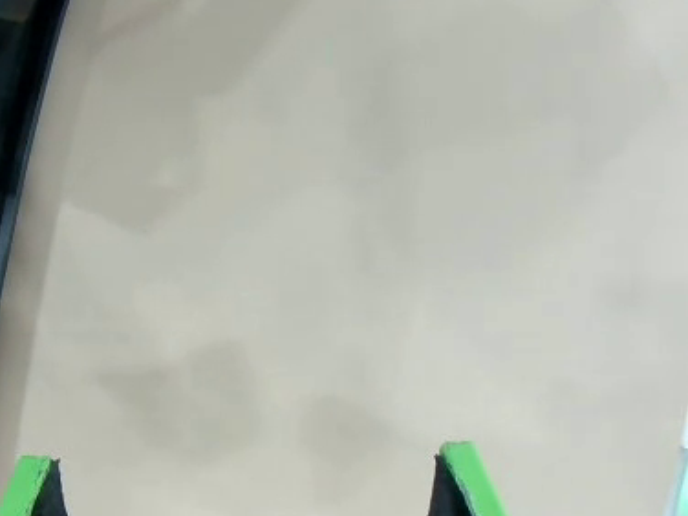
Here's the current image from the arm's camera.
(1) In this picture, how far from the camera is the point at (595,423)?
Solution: The point at (595,423) sits about 27 centimetres away.
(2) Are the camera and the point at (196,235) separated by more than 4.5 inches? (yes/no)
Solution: yes
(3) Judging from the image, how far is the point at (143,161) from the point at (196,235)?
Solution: They're about 3 centimetres apart.
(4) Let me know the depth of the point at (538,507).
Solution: About 27 centimetres from the camera.
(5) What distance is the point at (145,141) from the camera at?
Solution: Maybe 24 centimetres.
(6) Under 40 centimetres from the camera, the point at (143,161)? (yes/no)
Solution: yes
